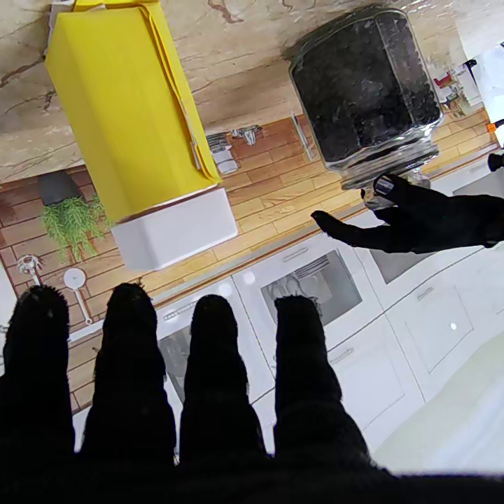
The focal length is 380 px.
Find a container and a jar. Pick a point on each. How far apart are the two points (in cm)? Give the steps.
Container: at (129, 120), depth: about 19.8 cm
Jar: at (364, 92), depth: about 34.8 cm
Offset in the image plane: about 20.2 cm
Depth offset = 34.8 - 19.8 = 15.0 cm
Distance = sqrt(offset in the image plane^2 + depth offset^2) = sqrt(20.2^2 + 15.0^2) = 25.2 cm
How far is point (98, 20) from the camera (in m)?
0.192
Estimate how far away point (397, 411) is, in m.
0.775
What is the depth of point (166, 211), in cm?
20.8
